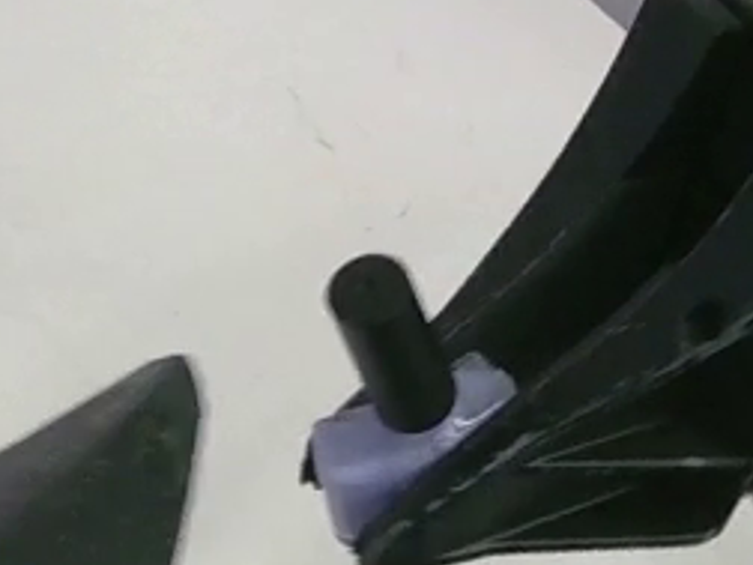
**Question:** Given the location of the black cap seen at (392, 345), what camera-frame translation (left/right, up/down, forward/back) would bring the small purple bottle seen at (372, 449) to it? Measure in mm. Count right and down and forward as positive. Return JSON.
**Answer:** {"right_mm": 6, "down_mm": -21, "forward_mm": -24}

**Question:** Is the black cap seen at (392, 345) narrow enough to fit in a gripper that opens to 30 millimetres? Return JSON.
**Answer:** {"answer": true}

